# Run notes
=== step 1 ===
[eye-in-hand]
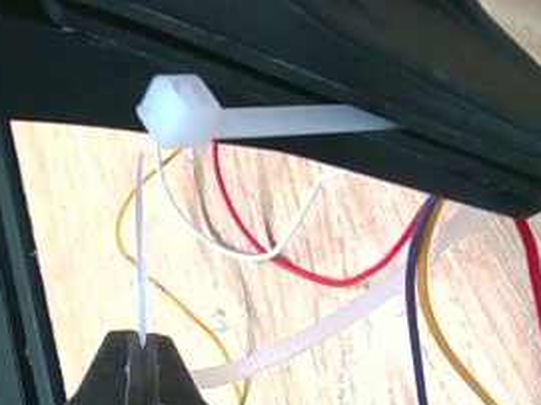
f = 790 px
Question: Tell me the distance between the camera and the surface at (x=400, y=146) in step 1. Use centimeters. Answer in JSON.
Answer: {"value_cm": 11.5}

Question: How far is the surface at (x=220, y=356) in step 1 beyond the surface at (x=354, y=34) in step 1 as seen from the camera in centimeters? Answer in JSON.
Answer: {"value_cm": 14.4}

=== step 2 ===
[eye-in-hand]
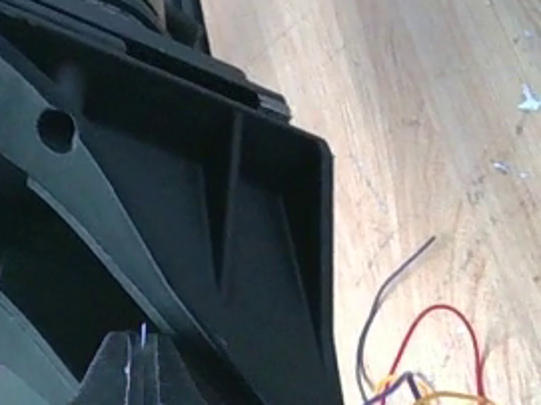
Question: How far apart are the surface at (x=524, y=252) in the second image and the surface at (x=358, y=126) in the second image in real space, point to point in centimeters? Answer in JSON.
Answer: {"value_cm": 13.9}

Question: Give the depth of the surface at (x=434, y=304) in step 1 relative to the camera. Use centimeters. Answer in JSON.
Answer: {"value_cm": 21.1}

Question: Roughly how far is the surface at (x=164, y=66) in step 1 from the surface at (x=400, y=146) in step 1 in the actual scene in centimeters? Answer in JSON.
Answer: {"value_cm": 3.5}

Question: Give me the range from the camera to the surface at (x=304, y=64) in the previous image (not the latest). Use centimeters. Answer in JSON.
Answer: {"value_cm": 10.7}

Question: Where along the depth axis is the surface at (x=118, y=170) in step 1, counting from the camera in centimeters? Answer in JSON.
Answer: {"value_cm": 30.0}

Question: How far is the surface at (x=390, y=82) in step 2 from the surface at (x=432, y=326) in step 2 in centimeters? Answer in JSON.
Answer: {"value_cm": 15.3}

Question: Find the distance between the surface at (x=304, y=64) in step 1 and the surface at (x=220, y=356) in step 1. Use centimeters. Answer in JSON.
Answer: {"value_cm": 16.0}

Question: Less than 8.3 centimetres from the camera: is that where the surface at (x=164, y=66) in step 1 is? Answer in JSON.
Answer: {"value": false}

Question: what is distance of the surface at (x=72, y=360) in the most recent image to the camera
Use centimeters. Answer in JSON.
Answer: {"value_cm": 16.2}

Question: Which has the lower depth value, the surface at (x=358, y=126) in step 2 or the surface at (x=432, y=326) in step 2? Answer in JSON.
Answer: {"value": "surface at (x=432, y=326) in step 2"}

